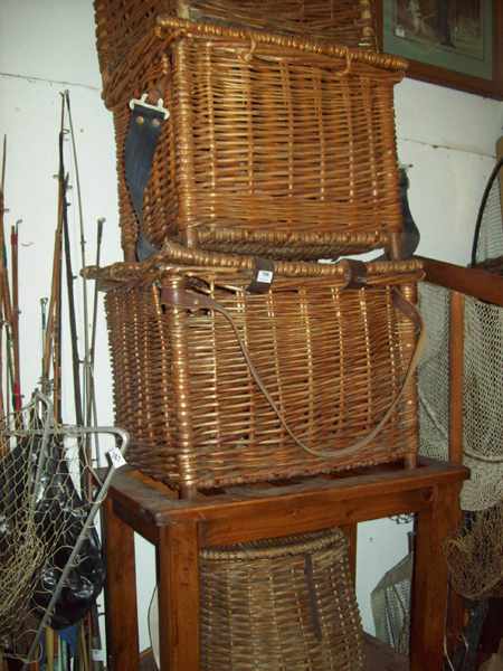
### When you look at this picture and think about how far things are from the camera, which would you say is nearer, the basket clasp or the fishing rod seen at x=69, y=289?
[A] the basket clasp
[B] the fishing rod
[A] the basket clasp

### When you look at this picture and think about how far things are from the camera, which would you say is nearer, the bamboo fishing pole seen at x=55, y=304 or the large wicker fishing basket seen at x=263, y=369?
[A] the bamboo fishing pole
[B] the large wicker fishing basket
[B] the large wicker fishing basket

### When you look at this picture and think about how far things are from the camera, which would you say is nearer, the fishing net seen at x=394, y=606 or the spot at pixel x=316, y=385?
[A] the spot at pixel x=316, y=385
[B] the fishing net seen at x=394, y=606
[A] the spot at pixel x=316, y=385

